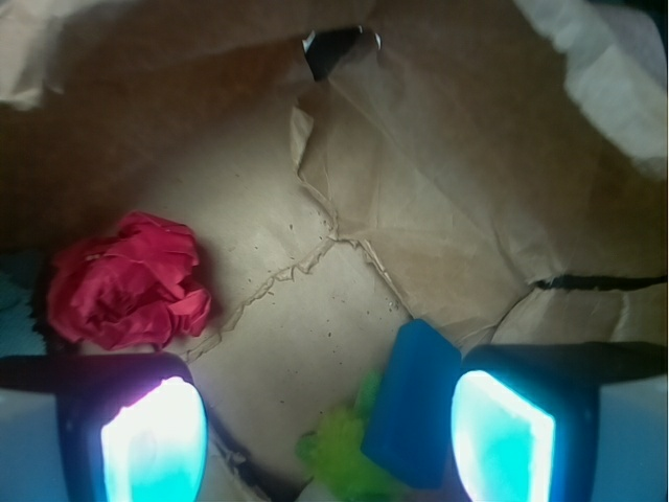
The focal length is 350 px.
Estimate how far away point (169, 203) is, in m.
0.181
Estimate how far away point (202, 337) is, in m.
0.169
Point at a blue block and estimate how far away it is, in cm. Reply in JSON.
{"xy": [413, 418], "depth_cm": 13.6}
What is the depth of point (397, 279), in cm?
17.6
